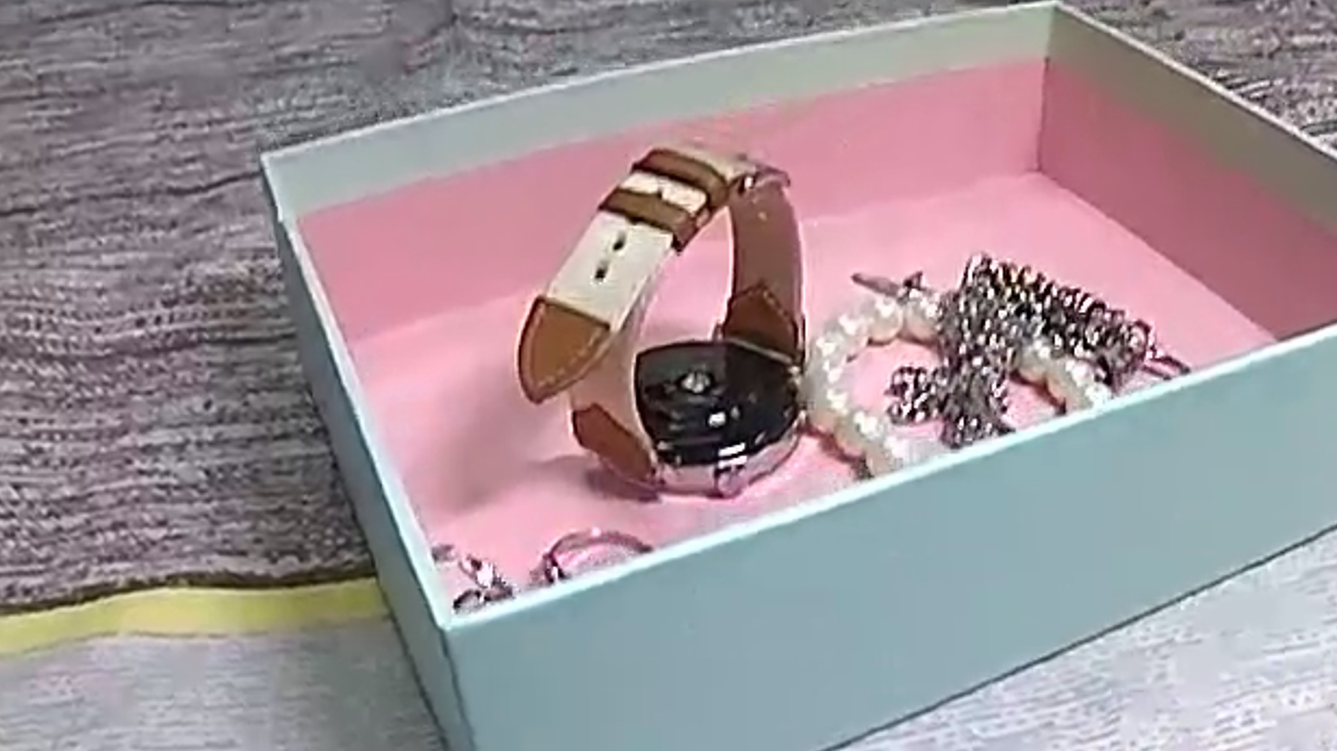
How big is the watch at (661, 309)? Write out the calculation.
True size ≈ 6.1 cm
Endpoints: (656, 489), (667, 149)
Size in pixels = √((667 - 656)² + (489 - 149)²) = 340 px
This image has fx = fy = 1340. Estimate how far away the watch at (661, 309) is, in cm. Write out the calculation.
Depth = focal length × true size / size in pixels = 1340 × 6.1 / 340 = 24.0 cm
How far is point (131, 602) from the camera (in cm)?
21.2
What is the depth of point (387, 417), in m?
0.258
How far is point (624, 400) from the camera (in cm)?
22.5
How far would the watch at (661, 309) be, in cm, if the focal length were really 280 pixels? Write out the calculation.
Depth = focal length × true size / size in pixels = 280 × 6.1 / 340 = 5.0 cm
